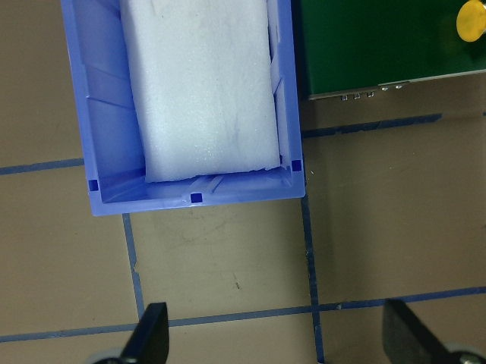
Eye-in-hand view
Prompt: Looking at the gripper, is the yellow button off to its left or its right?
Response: The yellow button? right.

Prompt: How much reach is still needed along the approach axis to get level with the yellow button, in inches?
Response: Approx. 8.3 inches.

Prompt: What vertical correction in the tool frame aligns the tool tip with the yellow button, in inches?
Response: Estimate: 8.0 inches up.

